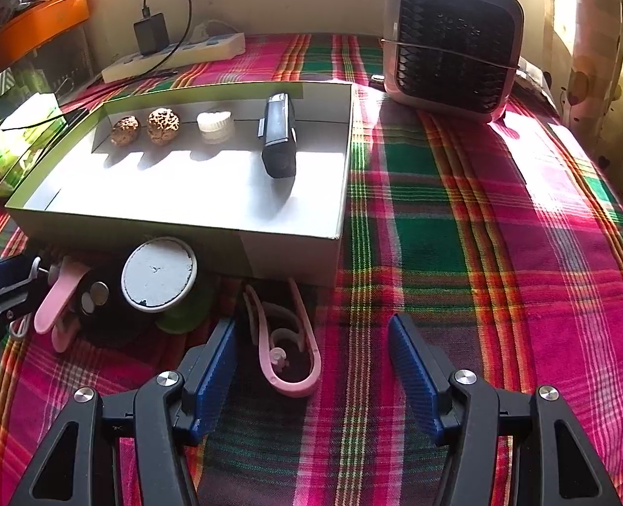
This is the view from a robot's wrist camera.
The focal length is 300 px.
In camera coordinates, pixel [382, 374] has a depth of 114 millimetres.
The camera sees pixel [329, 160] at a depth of 190 millimetres.
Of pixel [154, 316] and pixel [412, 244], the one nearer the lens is pixel [154, 316].
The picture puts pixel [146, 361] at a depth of 117 millimetres.
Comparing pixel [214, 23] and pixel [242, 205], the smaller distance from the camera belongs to pixel [242, 205].
